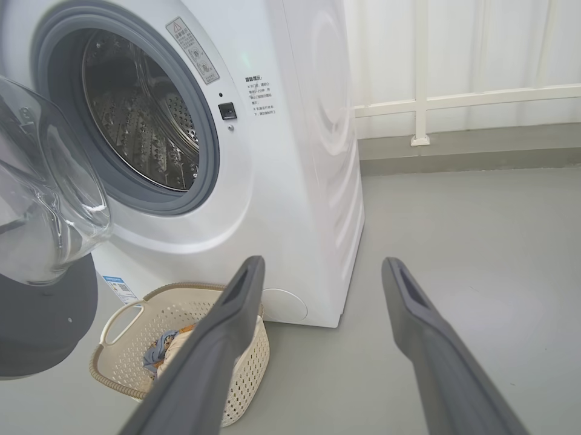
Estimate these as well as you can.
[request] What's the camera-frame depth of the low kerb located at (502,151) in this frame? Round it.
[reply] about 1.02 m
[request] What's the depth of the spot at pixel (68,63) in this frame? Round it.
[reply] about 0.54 m
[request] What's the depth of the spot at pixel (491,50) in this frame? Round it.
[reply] about 1.03 m
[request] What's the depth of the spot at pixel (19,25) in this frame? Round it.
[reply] about 0.48 m
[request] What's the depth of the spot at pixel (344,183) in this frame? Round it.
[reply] about 0.67 m
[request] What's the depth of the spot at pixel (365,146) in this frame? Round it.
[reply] about 1.34 m
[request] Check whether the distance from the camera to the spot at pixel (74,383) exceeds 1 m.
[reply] nope
